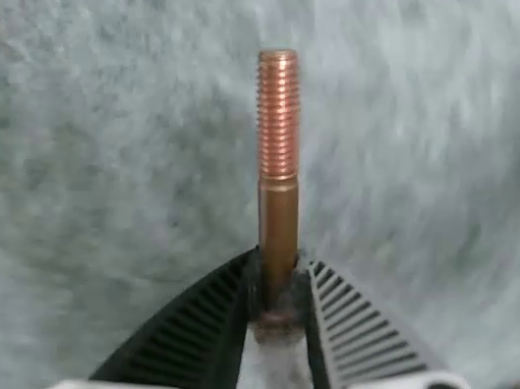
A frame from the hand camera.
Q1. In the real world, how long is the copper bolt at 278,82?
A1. About 0.062 m, I think.

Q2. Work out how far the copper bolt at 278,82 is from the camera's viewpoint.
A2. Depth: 0.099 m.

